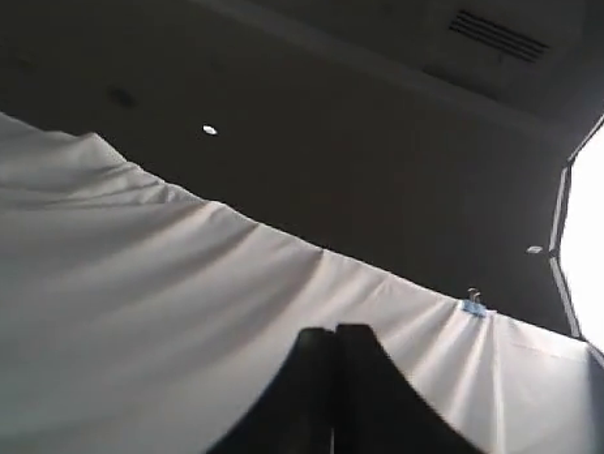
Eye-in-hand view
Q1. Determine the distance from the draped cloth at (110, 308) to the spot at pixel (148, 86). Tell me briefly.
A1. Going straight from the draped cloth at (110, 308) to the spot at pixel (148, 86) covers 2.35 m.

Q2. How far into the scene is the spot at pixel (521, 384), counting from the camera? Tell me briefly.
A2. The distance from the camera to the spot at pixel (521, 384) is 1.17 m.

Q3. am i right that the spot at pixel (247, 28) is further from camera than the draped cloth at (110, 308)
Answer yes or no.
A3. yes

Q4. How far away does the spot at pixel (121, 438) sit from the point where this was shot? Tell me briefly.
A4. The range from the camera to the spot at pixel (121, 438) is 0.91 m.

